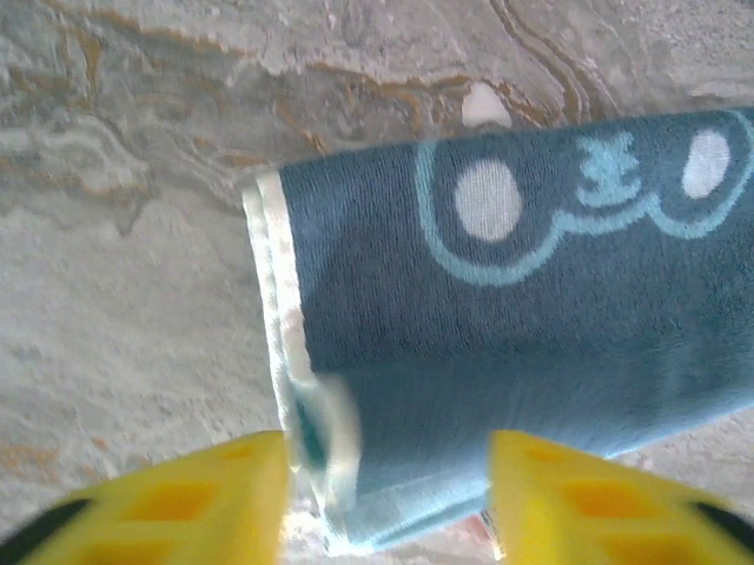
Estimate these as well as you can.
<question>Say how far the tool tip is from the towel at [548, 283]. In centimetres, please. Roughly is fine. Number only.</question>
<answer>10</answer>
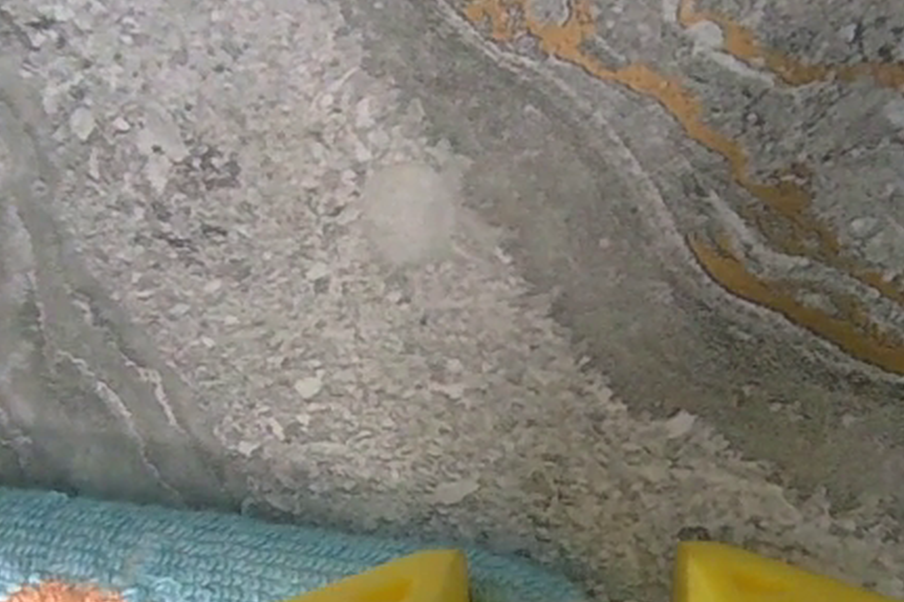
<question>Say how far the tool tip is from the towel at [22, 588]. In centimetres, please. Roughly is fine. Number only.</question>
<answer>7</answer>
